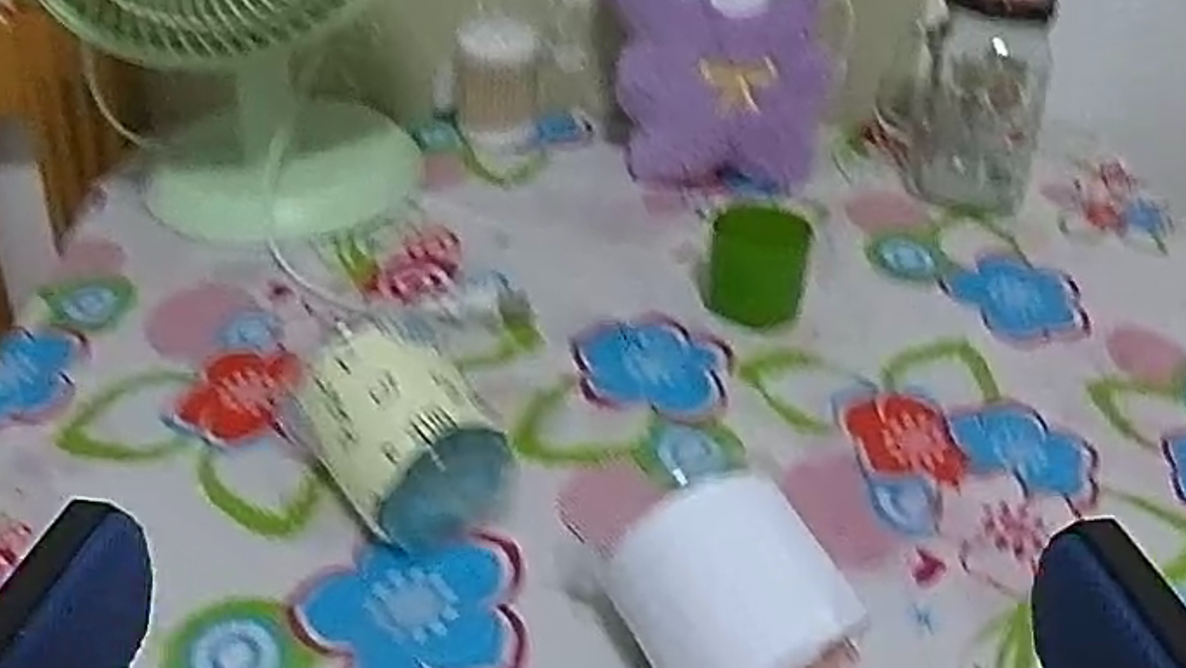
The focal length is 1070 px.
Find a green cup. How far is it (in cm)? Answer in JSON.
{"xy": [762, 266], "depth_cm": 51.0}
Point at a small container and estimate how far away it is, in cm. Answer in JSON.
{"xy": [498, 72], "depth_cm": 68.3}
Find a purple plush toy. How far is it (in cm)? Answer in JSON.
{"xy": [723, 11], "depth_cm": 62.6}
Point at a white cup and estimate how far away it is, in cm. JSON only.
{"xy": [736, 601], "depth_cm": 29.6}
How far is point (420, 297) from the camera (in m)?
0.537
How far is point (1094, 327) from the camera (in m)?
0.534
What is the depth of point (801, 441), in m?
0.449
